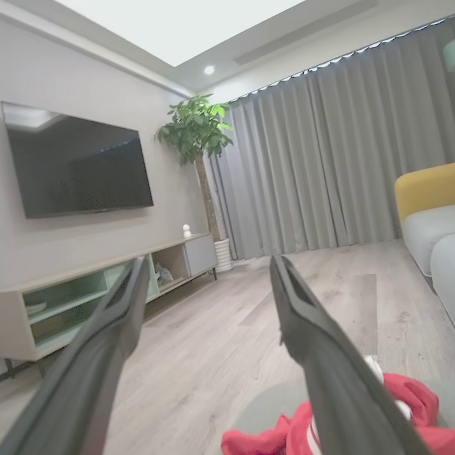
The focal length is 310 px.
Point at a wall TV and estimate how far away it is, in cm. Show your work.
Location: (81, 164)
Edges: (73, 117), (83, 213)
Size in the image = √((83 − 73)² + (213 − 117)²) = 97 px
True size ≈ 72.0 cm
Distance from the camera = focal length × true size ÷ size in the image = 310 × 72.0 ÷ 97 = 230.1 cm
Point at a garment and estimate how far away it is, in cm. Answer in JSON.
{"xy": [419, 405], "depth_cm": 31.6}
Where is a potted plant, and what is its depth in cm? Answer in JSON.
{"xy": [194, 126], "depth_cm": 313.8}
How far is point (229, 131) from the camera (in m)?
3.967
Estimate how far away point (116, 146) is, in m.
2.567
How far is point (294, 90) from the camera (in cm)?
355.0
